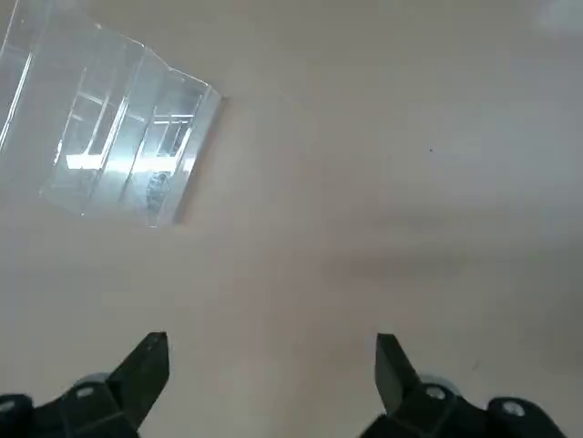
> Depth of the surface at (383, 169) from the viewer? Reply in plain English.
The camera depth at the surface at (383, 169) is 59.8 cm.
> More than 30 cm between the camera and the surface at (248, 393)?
Yes
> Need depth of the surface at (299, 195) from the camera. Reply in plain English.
The surface at (299, 195) lies at roughly 60.6 cm from the camera.
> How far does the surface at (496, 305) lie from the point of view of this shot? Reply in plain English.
In this image, the depth of the surface at (496, 305) is roughly 61.8 cm.
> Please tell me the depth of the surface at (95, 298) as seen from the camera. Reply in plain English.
The surface at (95, 298) lies at roughly 63.4 cm from the camera.
